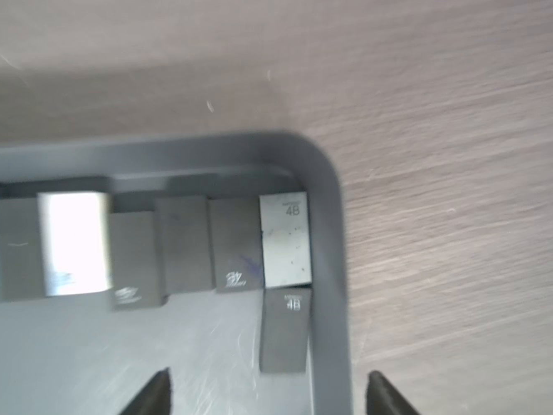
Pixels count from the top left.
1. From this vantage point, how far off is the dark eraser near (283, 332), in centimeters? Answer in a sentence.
Looking through the camera, the dark eraser near (283, 332) is about 15.5 cm away.
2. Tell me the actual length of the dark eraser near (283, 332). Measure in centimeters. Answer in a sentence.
The estimate for the length of the dark eraser near (283, 332) is 4.7 cm.
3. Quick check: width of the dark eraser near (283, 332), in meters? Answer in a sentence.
The dark eraser near (283, 332) is roughly 0.027 m across.
